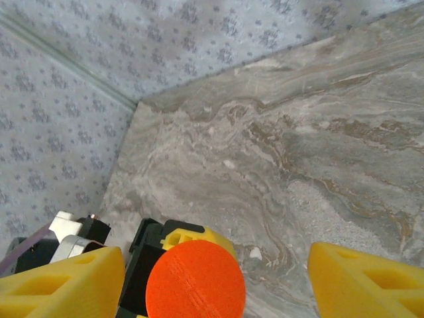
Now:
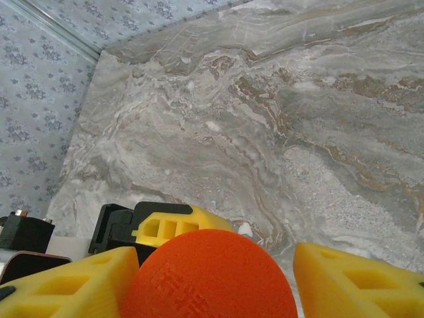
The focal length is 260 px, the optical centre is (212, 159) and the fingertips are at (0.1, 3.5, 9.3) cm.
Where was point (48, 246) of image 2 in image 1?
[105, 241]
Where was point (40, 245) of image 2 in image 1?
[102, 239]
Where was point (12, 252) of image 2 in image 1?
[87, 240]
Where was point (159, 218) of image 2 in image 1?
[180, 233]
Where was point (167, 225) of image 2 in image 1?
[185, 239]
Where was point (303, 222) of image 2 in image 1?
[305, 246]
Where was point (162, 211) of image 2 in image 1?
[183, 228]
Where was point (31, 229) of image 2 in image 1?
[98, 228]
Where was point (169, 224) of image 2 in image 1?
[187, 238]
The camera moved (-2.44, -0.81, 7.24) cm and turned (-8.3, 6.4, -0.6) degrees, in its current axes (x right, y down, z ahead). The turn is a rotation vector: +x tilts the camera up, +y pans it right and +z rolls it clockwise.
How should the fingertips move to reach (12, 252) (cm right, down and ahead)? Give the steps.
Same point in image 1: (87, 240)
Lens distortion: small
With the camera's turn undone = (87, 240) rotated by (8.3, -6.4, 0.6) degrees = (54, 202)
Parallax in y = 202 - 252 = -50 px
Pixels from centre = 202 - 159 = 43 px
Depth = (focal length * move down - pixels from centre * move ahead) / parallax = (260 * (-0.81) - 43 * 7.24) / (-50) = (-210.6 - 311.32) / (-50) = -521.92 / (-50) = 10.4 cm
Right of the camera = (x - centre x) * depth / focal length = (12 - 212) * 10.4 / 260 = -8.0 cm
Down from the camera = (y - centre y) * depth / focal length = (252 - 159) * 10.4 / 260 = 3.7 cm
Offset = (right, down, depth) - fingertips = (-8.0, 3.7, 10.4) - (0.1, 3.5, 9.3) = (-8.1, 0.2, 1.1) cm
Between the fingers? no
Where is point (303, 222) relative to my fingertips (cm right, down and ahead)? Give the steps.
Same point in image 1: (305, 246)
Lens distortion: small
With the camera's turn undone = (305, 246) rotated by (8.3, -6.4, 0.6) degrees = (270, 204)
Parallax in x = 270 - 303 = -33 px
Pixels from centre = 270 - 212 = 58 px
Depth = (focal length * move right - pixels from centre * move ahead) / parallax = (260 * (-2.44) - 58 * 7.24) / (-33) = (-634.4 - 419.92) / (-33) = -1054.32 / (-33) = 31.9 cm
Right of the camera = (x - centre x) * depth / focal length = (303 - 212) * 31.9 / 260 = 11.2 cm
Down from the camera = (y - centre y) * depth / focal length = (222 - 159) * 31.9 / 260 = 7.7 cm
Offset = (right, down, depth) - fingertips = (11.2, 7.7, 31.9) - (0.1, 3.5, 9.3) = (11.1, 4.2, 22.6) cm
Between the fingers? no
